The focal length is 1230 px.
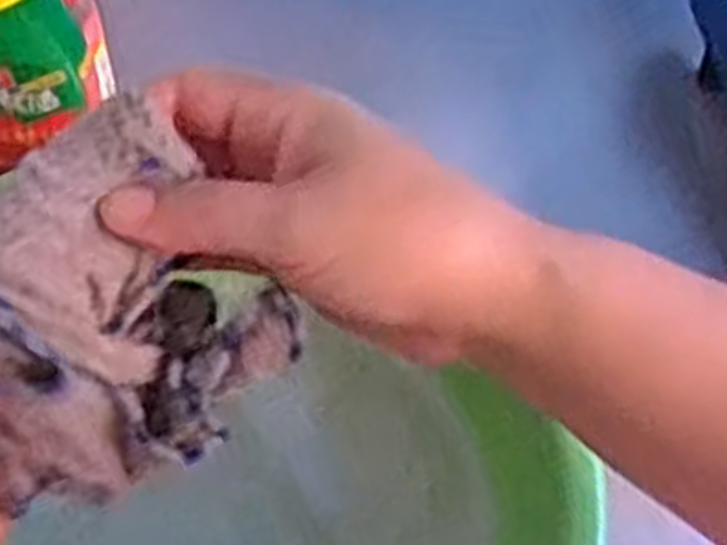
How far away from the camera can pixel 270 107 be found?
353 mm

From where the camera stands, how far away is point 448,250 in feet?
1.105

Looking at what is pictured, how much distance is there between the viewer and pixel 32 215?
334 mm

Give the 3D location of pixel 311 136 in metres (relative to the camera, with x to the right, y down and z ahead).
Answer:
(-0.015, -0.039, 0.347)

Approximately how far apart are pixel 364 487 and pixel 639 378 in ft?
0.775

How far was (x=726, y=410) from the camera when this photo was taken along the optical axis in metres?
0.332

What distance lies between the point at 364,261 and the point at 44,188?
0.295ft

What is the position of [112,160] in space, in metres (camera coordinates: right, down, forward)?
(-0.070, -0.031, 0.338)

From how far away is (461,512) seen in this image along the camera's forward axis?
0.543m

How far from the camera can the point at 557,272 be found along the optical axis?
0.333 metres

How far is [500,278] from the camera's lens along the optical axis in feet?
1.094

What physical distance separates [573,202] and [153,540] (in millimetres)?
347

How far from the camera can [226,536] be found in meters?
0.542

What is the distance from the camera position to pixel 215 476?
0.556 meters

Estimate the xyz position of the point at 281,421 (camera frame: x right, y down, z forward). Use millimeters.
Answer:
(-38, 68, 567)

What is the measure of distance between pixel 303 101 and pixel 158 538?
0.265m

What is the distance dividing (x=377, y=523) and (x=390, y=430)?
4.3 cm
